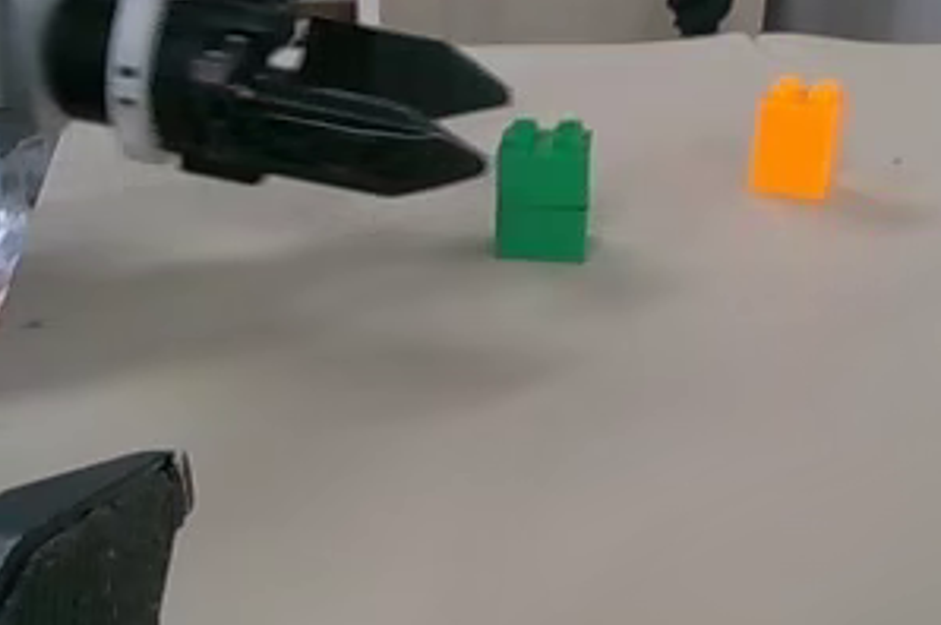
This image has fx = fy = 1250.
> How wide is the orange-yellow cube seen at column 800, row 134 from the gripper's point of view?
I'd say 1.2in.
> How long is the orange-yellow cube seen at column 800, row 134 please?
About 1.7in.
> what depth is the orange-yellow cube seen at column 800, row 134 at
19.5in or so.
